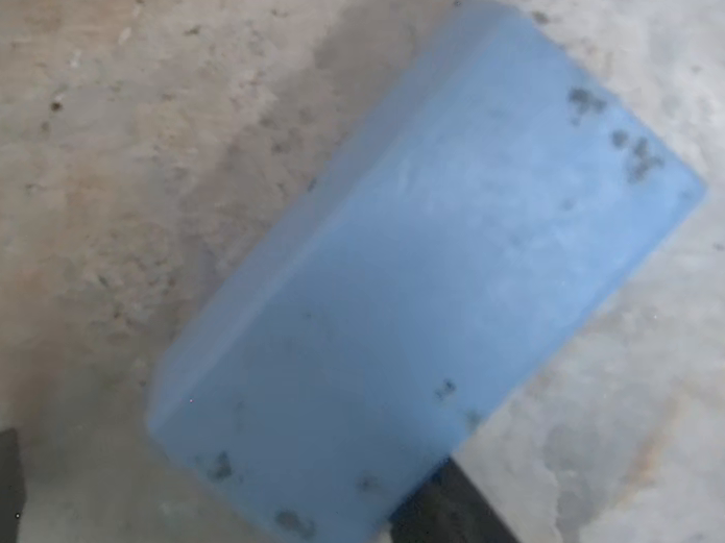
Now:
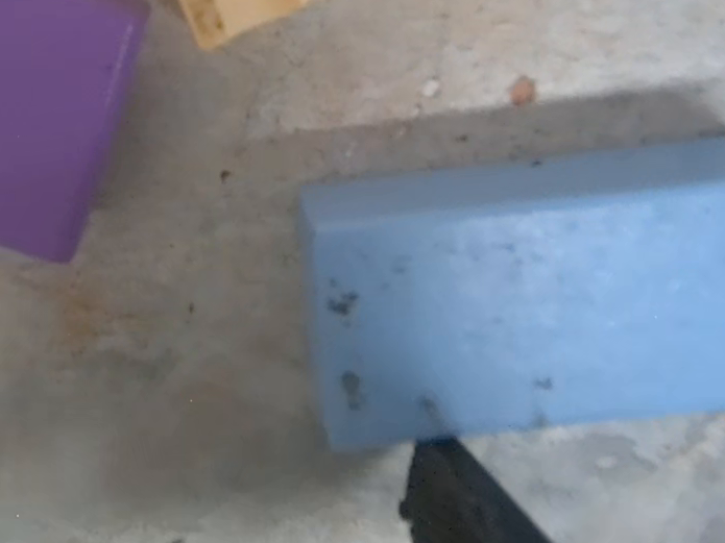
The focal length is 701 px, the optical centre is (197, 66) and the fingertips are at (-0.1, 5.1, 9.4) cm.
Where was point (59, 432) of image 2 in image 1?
out of view
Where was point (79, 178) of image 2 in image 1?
out of view
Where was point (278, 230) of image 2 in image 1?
[14, 158]
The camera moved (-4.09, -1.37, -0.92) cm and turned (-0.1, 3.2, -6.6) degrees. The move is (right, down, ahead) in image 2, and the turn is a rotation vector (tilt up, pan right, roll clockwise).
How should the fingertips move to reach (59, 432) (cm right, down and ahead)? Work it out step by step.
Same point in image 1: out of view, so can't triangulate
Depth by eye ~ 10.4 cm
Right of the camera ~ -2.0 cm
Down from the camera ~ 5.0 cm
Offset = (right, down, depth) - fingertips = (-2.0, 5.0, 10.4) - (-0.1, 5.1, 9.4) = (-1.9, -0.1, 1.0) cm
Between the fingers? maybe
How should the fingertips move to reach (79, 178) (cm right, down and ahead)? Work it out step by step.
Same point in image 1: out of view, so can't triangulate
Depth by eye ~ 8.2 cm
Right of the camera = (x - centre x) * depth / focal length = (79 - 197) * 8.2 / 701 = -1.4 cm
Down from the camera = (y - centre y) * depth / focal length = (178 - 66) * 8.2 / 701 = 1.3 cm
Offset = (right, down, depth) - fingertips = (-1.4, 1.3, 8.2) - (-0.1, 5.1, 9.4) = (-1.3, -3.8, -1.2) cm
Between the fingers? no
